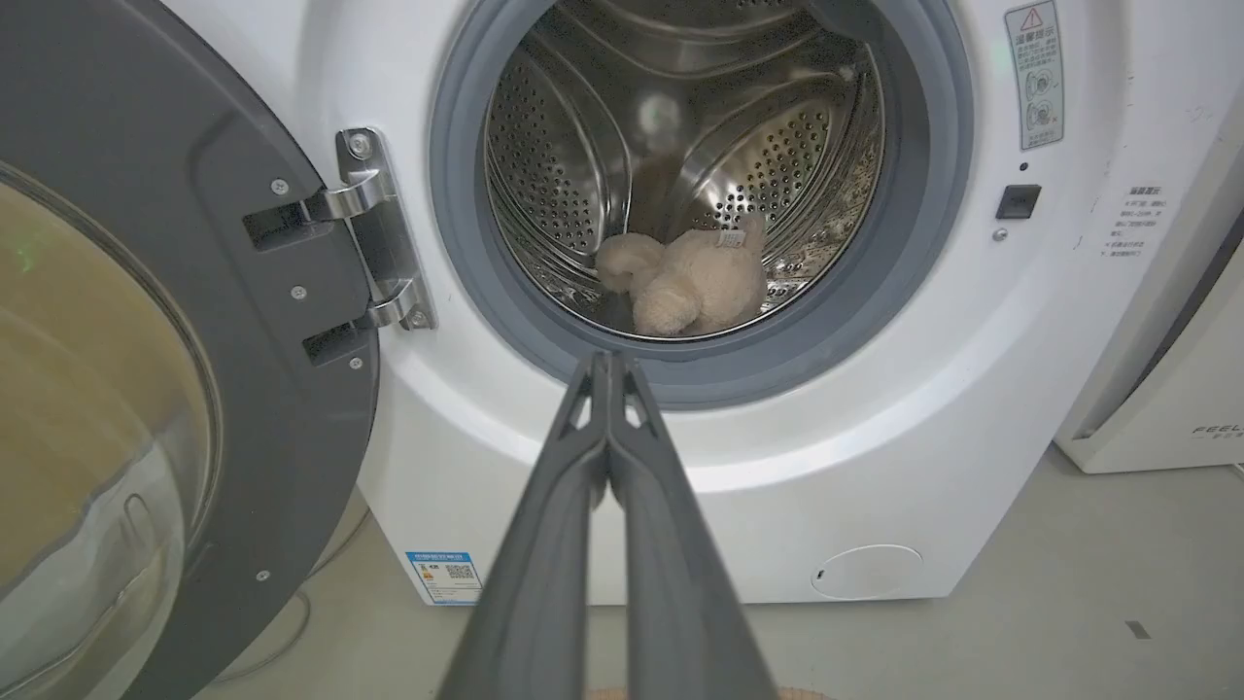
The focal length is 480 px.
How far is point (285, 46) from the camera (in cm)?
24.4
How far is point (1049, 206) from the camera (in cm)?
29.6
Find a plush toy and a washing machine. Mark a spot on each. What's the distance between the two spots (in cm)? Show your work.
Plush toy: at (702, 295), depth ≈ 54.4 cm
Washing machine: at (322, 181), depth ≈ 27.3 cm
Gap in the image plane ≈ 27.0 cm
Depth gap = 54.4 - 27.3 = 27.1 cm
Straight-line distance = sqrt(gap in the image plane^2 + depth gap^2) = sqrt(27.0^2 + 27.1^2) = 38.3 cm
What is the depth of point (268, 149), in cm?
23.1
